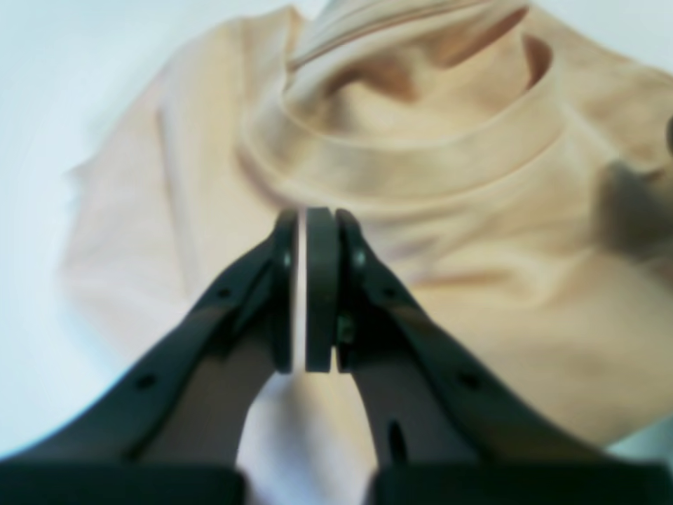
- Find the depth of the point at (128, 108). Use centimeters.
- Estimated at 17.2 centimeters.
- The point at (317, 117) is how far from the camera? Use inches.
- Approximately 6.4 inches.
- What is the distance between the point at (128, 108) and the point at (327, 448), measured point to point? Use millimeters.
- About 176 millimeters, straight-line.
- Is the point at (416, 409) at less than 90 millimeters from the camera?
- yes
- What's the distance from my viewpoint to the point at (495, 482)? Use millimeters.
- The camera is 40 millimeters from the point at (495, 482).
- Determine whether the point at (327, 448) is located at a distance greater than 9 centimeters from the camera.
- yes
